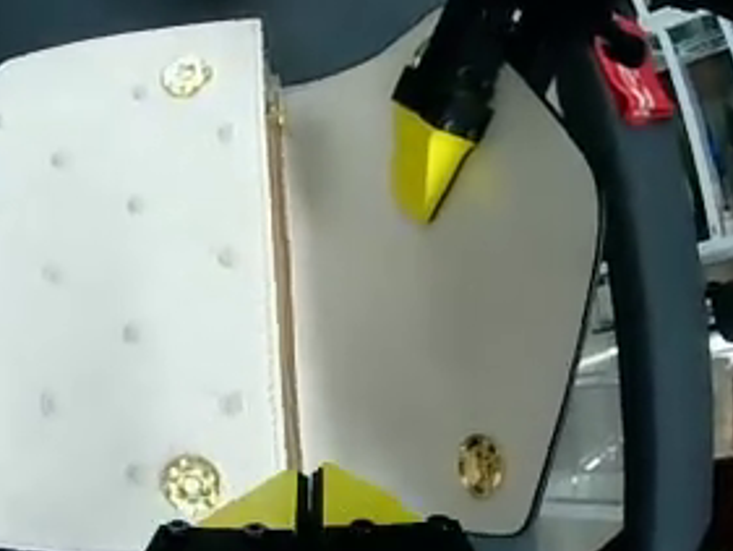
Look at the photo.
Input: is the spot at <45, 291> nearer to camera compared to the spot at <528, 484>
A) Yes
B) No
Output: B
Input: i need the depth for the gold studs at <191, 479>
A) 165 millimetres
B) 38 millimetres
C) 80 millimetres
D) 19 millimetres
Output: A
Input: Estimate depth: the spot at <478, 173>.
A) 1198 millimetres
B) 340 millimetres
C) 181 millimetres
D) 638 millimetres
Output: C
Input: Could you figure out which of the spot at <713, 157> and the spot at <538, 69> is farther away?
A) the spot at <713, 157>
B) the spot at <538, 69>
Output: A
Input: Does the spot at <199, 424> lie beyond 80 millimetres of the camera?
A) Yes
B) No
Output: A
